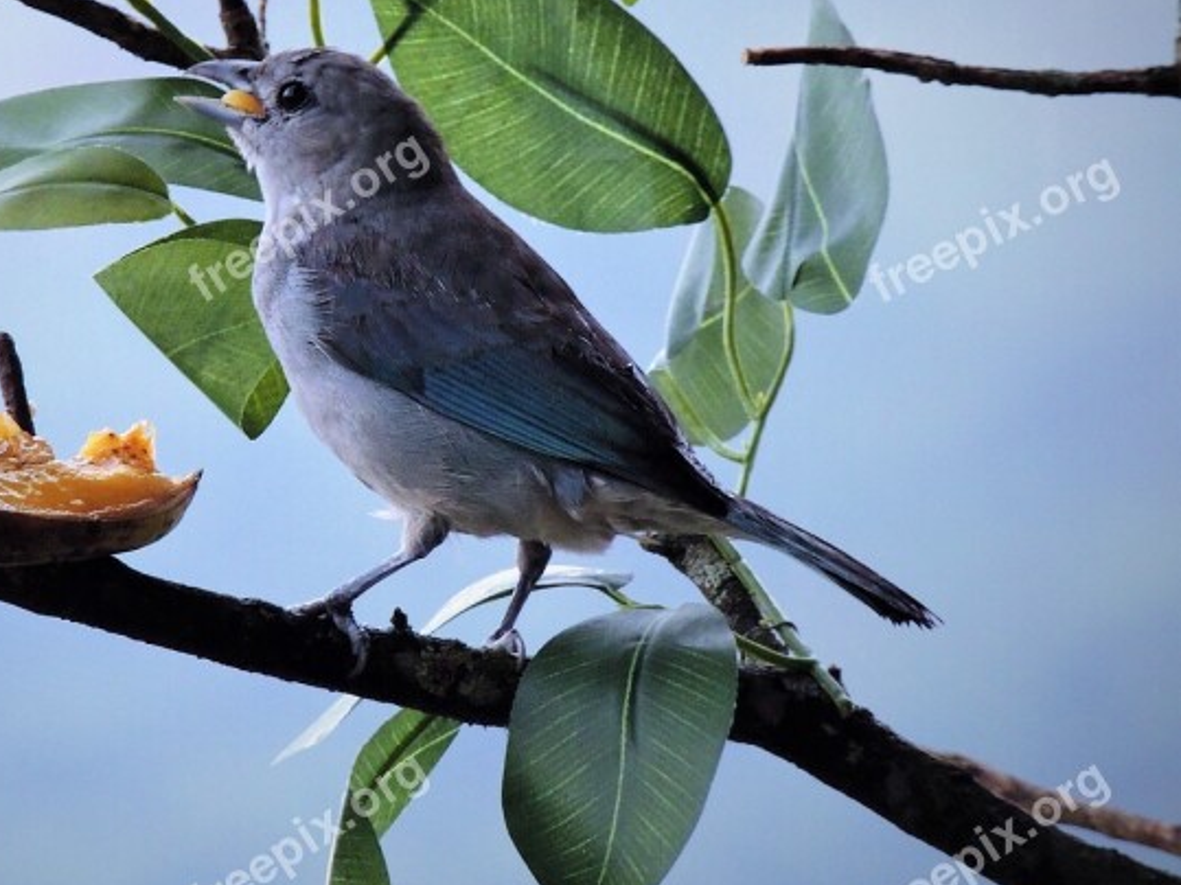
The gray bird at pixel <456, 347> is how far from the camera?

Roughly 21.9 in from the viewpoint.

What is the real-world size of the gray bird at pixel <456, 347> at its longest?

It's 7.3 in long.

